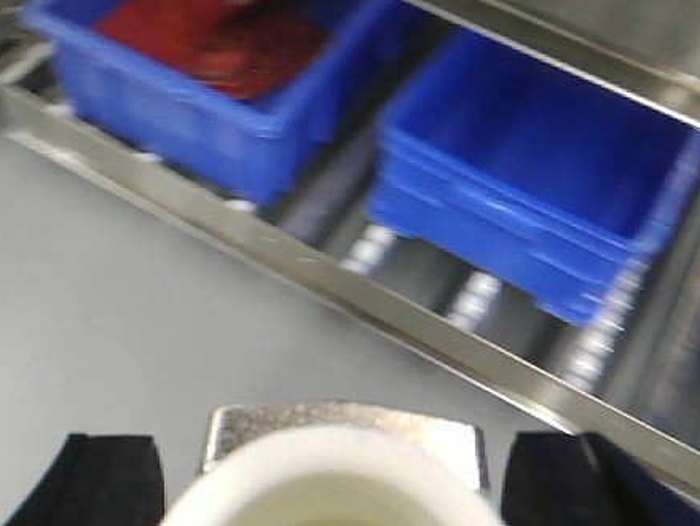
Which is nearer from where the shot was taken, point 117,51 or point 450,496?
point 450,496

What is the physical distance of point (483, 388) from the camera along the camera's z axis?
3.534 feet

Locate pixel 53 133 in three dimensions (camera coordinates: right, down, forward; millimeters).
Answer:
(-441, -194, 1174)

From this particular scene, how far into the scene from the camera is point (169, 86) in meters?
0.99

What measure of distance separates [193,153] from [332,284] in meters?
0.26

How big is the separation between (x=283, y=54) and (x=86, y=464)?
1.11 m

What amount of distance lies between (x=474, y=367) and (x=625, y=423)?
200mm

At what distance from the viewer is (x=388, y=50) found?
118.3cm

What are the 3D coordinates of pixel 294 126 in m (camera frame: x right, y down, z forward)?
(-0.070, -0.172, 0.994)

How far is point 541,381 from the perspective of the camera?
1.00 metres

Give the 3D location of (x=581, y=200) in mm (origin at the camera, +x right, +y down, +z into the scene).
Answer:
(302, -82, 1043)

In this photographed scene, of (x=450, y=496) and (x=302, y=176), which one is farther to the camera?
(x=302, y=176)

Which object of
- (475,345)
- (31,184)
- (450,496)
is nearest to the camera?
(450,496)

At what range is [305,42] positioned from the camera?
3.914ft

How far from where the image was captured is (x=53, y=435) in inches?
43.75

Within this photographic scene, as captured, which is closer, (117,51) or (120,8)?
(117,51)

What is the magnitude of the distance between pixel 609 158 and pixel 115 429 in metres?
0.78

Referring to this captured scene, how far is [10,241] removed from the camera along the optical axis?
4.161ft

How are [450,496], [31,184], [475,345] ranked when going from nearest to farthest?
[450,496] < [475,345] < [31,184]

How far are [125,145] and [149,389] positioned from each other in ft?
1.17

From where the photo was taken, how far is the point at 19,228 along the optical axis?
128.2 centimetres

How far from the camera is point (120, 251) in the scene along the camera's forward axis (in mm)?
1278

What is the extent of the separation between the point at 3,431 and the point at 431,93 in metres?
0.75
